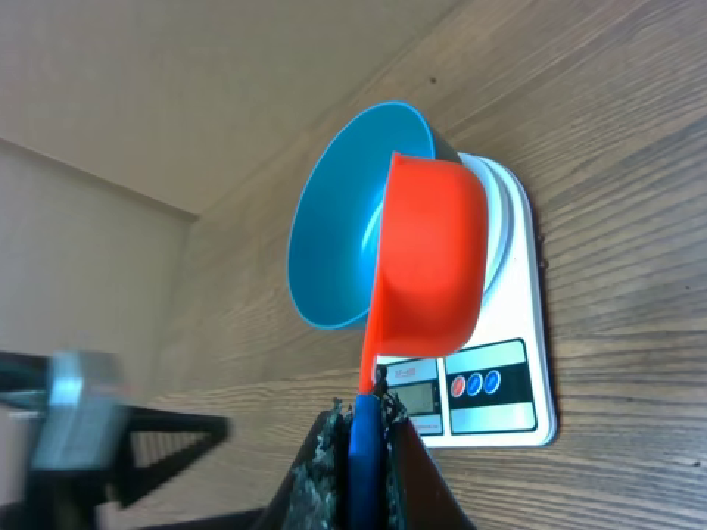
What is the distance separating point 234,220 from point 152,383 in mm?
369

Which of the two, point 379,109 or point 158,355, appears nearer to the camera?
point 379,109

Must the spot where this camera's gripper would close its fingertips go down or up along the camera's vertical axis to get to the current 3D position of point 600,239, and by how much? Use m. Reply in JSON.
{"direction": "up", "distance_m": 0.050}

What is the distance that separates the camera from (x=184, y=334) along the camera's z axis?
87.9 cm

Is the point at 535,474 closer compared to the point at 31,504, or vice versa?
the point at 31,504

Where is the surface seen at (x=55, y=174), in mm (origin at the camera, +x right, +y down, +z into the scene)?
(-530, -162, 877)

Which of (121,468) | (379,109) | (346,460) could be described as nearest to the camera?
(346,460)

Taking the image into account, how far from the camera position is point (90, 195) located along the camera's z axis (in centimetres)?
91.1

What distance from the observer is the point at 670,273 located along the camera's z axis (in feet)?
0.823

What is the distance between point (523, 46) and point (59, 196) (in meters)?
0.831

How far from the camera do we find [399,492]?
0.063 metres

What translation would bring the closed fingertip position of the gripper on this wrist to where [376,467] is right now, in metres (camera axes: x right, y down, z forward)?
(-0.001, -0.003, -0.020)

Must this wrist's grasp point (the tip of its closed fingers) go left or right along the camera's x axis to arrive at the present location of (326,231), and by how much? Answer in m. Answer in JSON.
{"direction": "left", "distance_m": 0.027}

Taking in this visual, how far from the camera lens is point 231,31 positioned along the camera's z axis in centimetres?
56.1

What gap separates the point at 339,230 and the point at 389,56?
0.891 feet

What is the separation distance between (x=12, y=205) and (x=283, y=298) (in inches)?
22.07

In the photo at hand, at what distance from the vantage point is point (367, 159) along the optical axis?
0.394m

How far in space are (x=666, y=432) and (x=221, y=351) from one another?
603 mm

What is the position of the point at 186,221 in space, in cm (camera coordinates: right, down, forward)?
(-34.5, -9.0, 101.4)

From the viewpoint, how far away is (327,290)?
389mm

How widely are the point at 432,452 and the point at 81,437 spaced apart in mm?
227

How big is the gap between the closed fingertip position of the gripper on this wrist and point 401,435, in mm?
16

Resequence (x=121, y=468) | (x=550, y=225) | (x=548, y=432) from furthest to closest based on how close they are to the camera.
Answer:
1. (x=550, y=225)
2. (x=121, y=468)
3. (x=548, y=432)

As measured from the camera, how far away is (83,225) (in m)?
0.906

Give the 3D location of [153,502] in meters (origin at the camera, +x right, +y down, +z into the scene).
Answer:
(-0.309, 0.370, 0.760)

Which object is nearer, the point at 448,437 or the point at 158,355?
the point at 448,437

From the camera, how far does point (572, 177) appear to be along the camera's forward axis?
319mm
